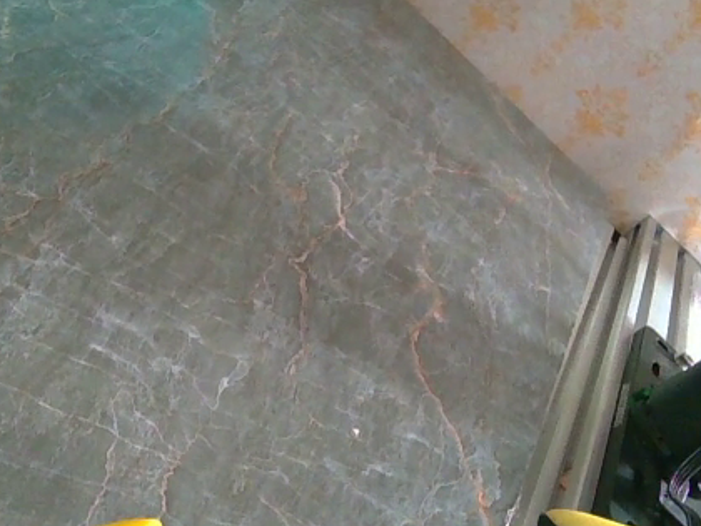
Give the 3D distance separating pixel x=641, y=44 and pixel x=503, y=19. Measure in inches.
roughly 4.9 inches

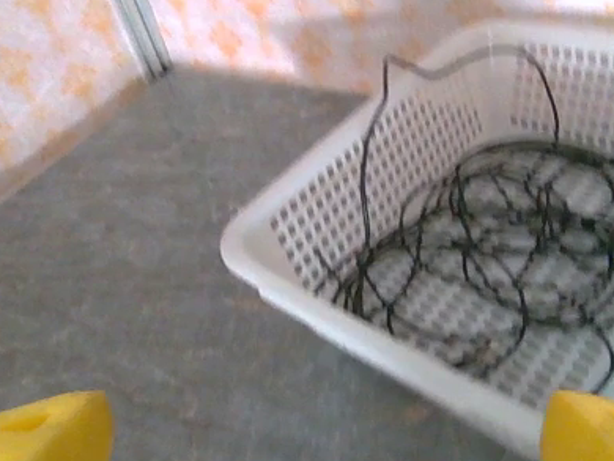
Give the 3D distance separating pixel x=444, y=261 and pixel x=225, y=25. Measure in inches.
roughly 19.2 inches

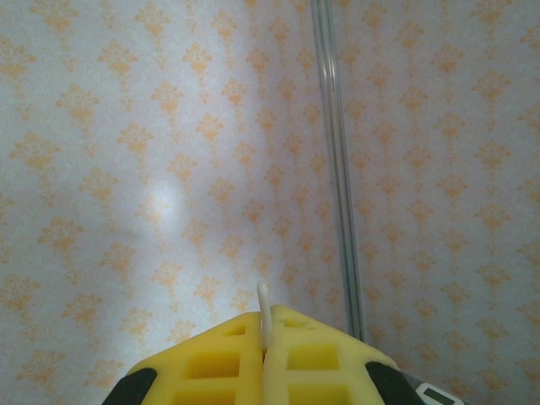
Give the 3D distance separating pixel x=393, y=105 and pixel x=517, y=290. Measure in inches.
roughly 17.6 inches

